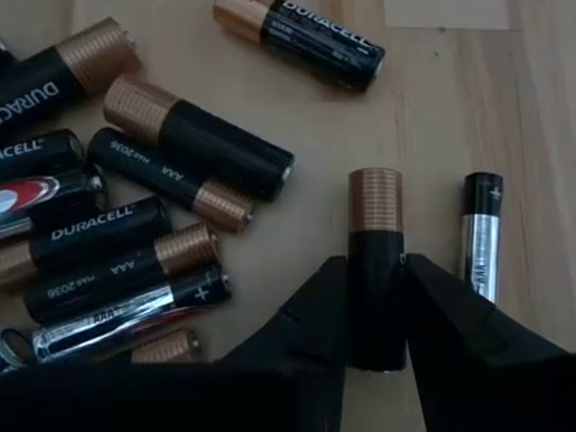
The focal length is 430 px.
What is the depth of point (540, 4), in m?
0.140
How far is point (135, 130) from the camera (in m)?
0.106
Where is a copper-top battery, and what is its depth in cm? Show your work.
Position in the image: (376, 256)
Opposite edges: (376, 168), (376, 370)
Apparent span = 370 - 168 = 202 px
Actual span ≈ 4.7 cm
Depth = focal length * actual span / apparent span = 430 * 4.7 / 202 = 10.0 cm
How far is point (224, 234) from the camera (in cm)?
11.1
